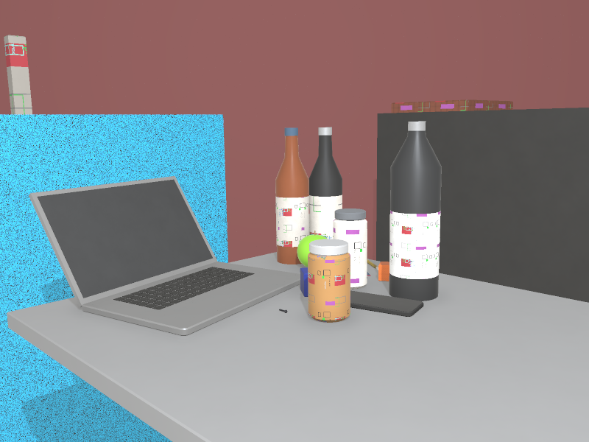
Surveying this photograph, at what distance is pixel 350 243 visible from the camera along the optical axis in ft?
3.498

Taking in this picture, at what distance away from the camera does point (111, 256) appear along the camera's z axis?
1.072 m

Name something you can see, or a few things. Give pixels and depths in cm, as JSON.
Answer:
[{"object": "jar", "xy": [356, 236], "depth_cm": 106.5}, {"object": "phone", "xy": [384, 303], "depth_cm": 97.2}, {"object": "bottle", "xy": [415, 218], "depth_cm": 98.5}]

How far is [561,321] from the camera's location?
2.944ft

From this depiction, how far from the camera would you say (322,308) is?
2.957 feet

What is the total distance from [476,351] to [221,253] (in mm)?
1040

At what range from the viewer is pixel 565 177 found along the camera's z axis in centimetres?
129.8

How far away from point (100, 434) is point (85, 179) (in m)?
0.665

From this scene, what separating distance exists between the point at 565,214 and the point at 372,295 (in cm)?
58.0

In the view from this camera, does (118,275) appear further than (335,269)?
Yes

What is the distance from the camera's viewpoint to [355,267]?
42.29 inches

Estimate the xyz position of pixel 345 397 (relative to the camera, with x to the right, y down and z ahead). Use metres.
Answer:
(0.059, 0.203, 0.661)

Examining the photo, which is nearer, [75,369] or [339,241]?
[75,369]

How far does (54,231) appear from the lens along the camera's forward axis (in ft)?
3.306

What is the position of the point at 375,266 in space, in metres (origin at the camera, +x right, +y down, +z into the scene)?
(0.173, 0.097, 1.234)

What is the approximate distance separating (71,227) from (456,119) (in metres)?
0.965

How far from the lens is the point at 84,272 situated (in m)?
1.013

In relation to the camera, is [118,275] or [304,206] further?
[304,206]
